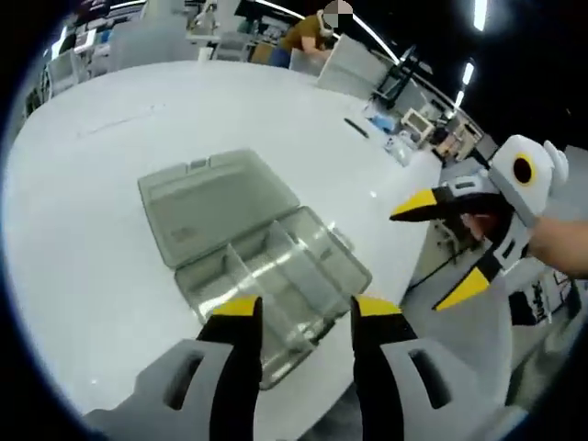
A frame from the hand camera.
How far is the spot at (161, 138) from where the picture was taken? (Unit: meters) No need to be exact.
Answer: I'd say 0.26 meters.
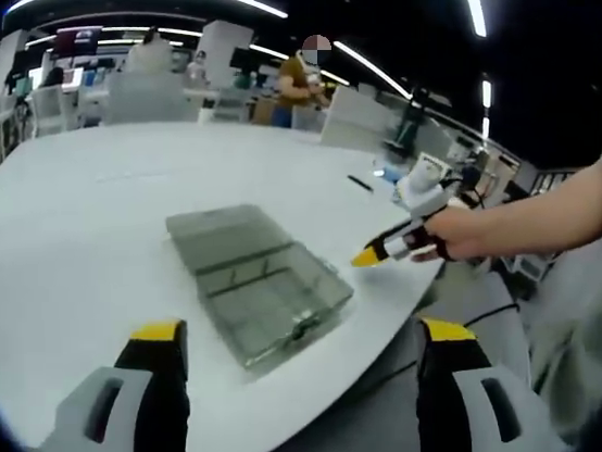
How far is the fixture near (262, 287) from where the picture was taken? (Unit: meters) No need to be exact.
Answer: I'd say 0.30 meters.
